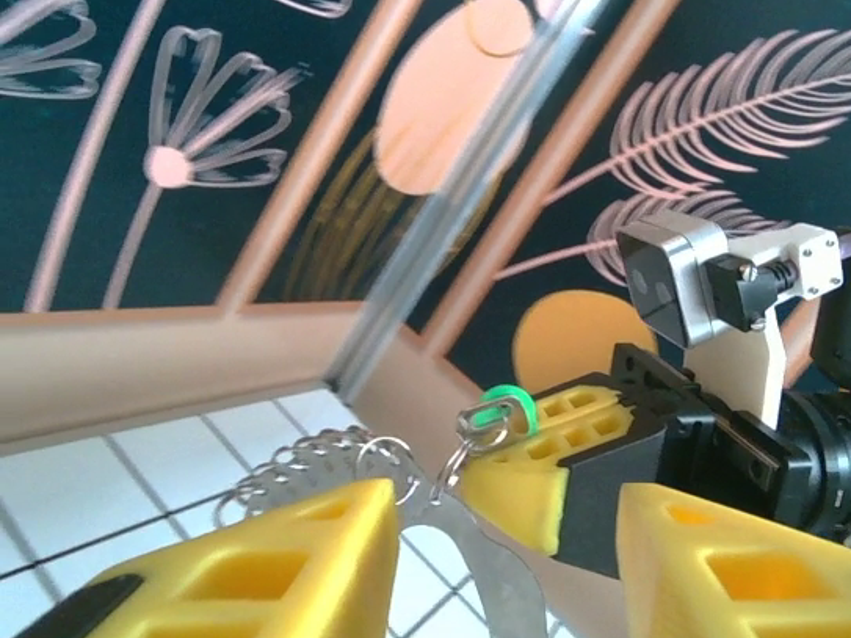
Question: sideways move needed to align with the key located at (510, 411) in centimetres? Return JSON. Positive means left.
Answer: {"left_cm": -0.2}

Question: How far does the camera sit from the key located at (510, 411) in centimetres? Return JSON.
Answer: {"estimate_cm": 21.7}

